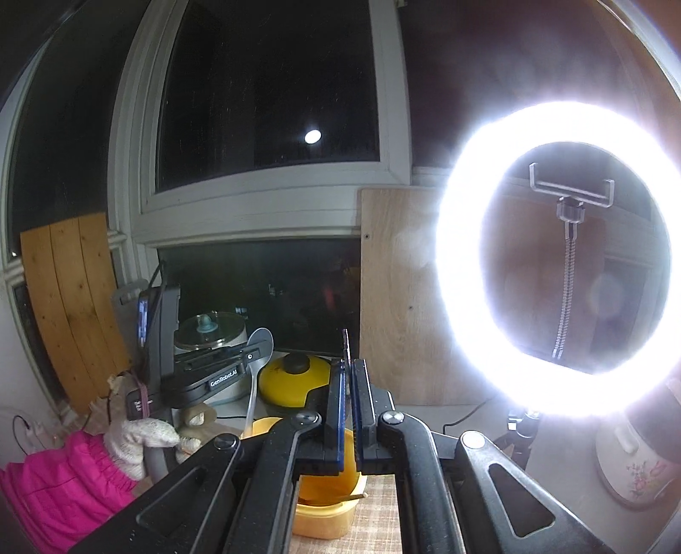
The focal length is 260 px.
Question: does the spoon at pixel (261, 337) sit further than 0.6 metres away from the lens
A) Yes
B) No
Answer: B

Question: Length of the straight line joining the tub at pixel (327, 520) and the thin wooden stick at pixel (341, 498)?
A) 0.05 metres
B) 0.02 metres
C) 0.03 metres
Answer: A

Question: Which is nearer in depth, the thin wooden stick at pixel (341, 498) or point (303, 151)?
A) the thin wooden stick at pixel (341, 498)
B) point (303, 151)
Answer: A

Question: Give the depth of the tub at pixel (327, 520) relative to the camera.
A) 0.19 metres
B) 0.09 metres
Answer: A

Question: Point (472, 377) is how far from the camera?
A) 0.78 metres
B) 0.46 metres
Answer: B

Question: I'd like the distance from the camera to point (281, 88).
A) 0.20 metres
B) 0.89 metres
C) 0.42 metres
D) 1.87 metres
Answer: C

